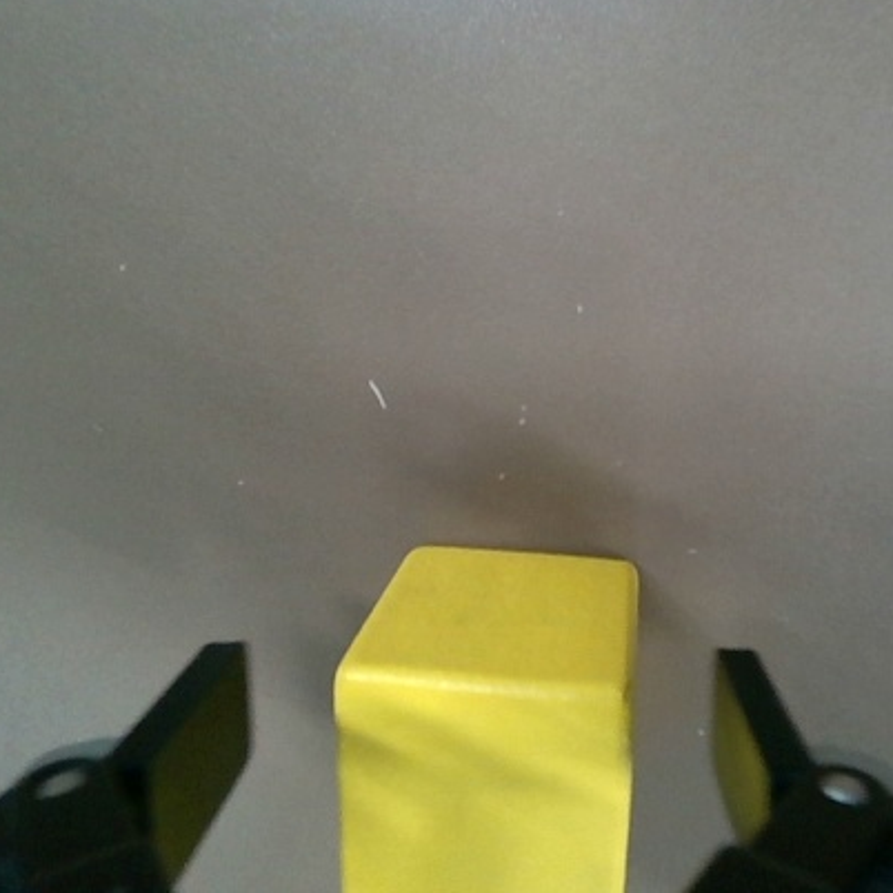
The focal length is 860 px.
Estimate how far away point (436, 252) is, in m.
0.17
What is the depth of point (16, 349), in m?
0.19
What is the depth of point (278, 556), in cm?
19.3
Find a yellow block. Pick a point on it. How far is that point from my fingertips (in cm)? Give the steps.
Where the fingertips would meet: at (488, 676), depth ≈ 16.4 cm
Yellow block: at (483, 691), depth ≈ 14.0 cm
Ahead = object depth - fingertip depth = 14.0 - 16.4 = -2.4 cm
Right of the fingertips ≈ 0.1 cm
Down from the fingertips ≈ -0.6 cm
Distance = sqrt(ahead^2 + right^2 + down^2) = sqrt((-2.4)^2 + 0.1^2 + (-0.6)^2) = 2.5 cm
